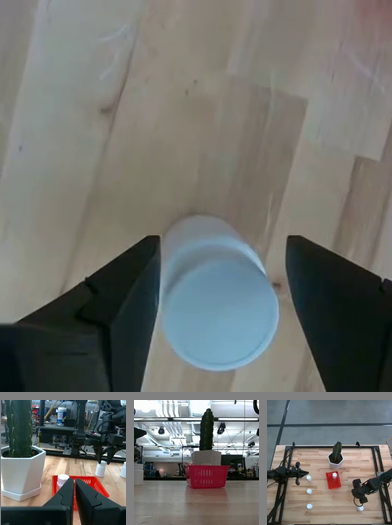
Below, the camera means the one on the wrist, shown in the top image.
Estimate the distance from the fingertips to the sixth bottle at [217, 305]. approximately 1.8 cm
